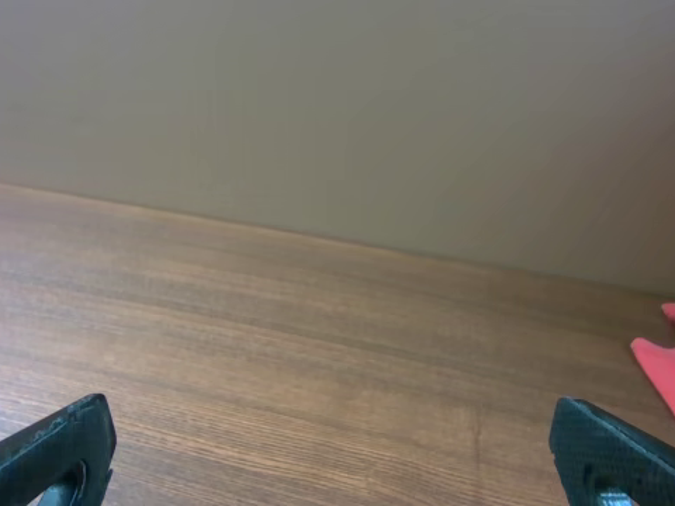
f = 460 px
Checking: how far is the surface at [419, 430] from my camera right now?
34.1 cm.
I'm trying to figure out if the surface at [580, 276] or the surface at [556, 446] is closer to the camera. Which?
The surface at [556, 446].
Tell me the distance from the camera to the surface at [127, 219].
61.9 cm.
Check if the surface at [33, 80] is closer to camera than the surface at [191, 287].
No.
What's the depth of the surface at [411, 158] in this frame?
57.2 cm.
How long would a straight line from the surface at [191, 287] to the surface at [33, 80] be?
38.9 cm.
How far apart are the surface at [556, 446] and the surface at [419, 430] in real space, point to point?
26.4 cm.
